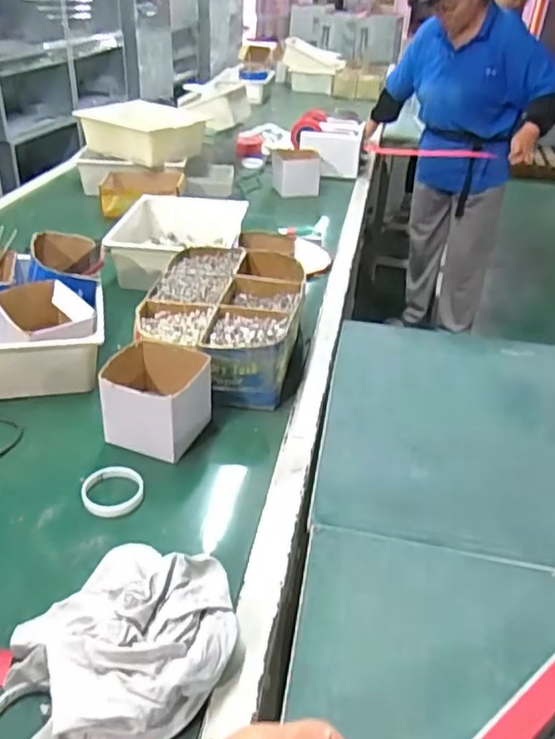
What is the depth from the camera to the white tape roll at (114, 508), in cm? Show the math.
Opposite edges: (80, 492), (144, 492)
Physical size across the line of sight ≈ 9.0 cm
Size in the image = 144 − 80 = 64 px
Focal length ≈ 620 px
Depth = focal length × physical size / size in the image = 620 × 9.0 / 64 = 87.2 cm
